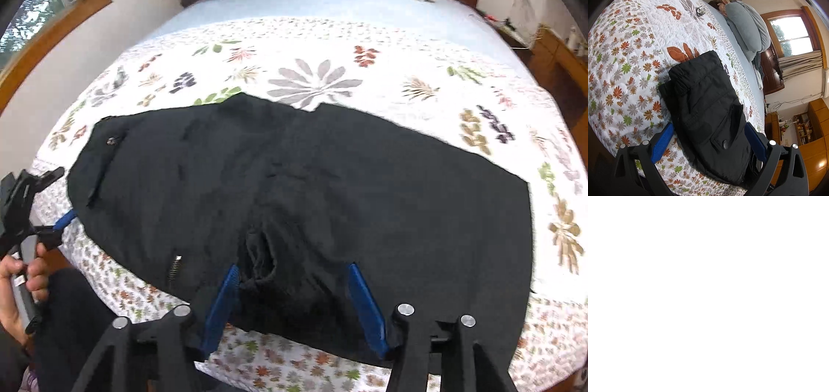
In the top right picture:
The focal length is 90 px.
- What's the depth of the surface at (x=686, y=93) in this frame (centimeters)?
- approximately 10.6 centimeters
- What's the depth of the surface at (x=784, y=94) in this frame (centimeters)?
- approximately 177.5 centimeters
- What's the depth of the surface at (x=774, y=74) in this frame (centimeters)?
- approximately 159.4 centimeters
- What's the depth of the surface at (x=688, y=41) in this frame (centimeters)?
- approximately 18.4 centimeters
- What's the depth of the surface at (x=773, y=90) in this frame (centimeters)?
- approximately 175.5 centimeters
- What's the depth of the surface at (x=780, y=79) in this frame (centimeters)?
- approximately 160.0 centimeters
